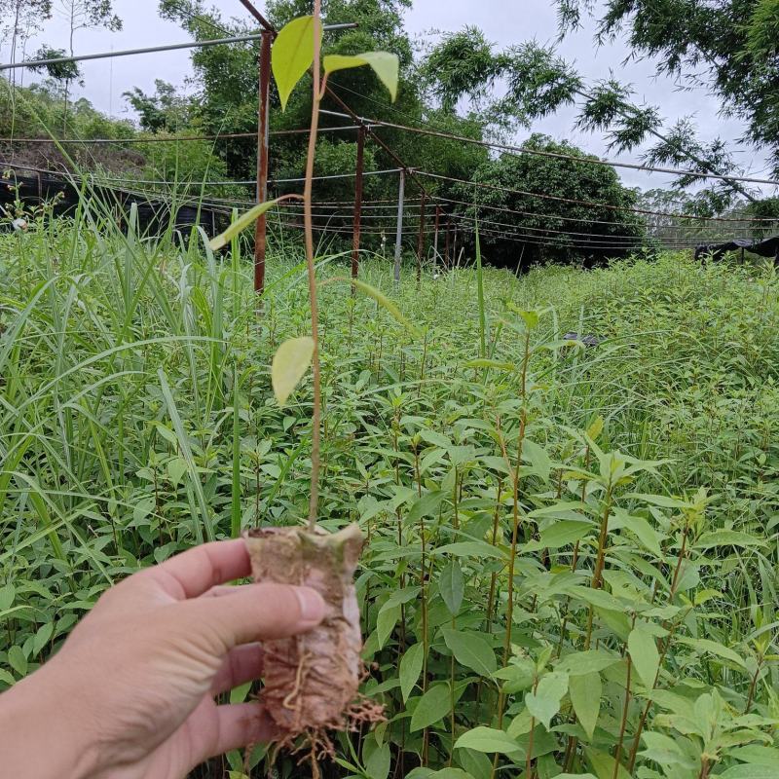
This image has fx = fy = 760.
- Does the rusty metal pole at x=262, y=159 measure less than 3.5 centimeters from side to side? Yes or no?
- no
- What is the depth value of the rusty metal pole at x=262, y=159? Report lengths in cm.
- The photo places the rusty metal pole at x=262, y=159 at a depth of 473 centimeters.
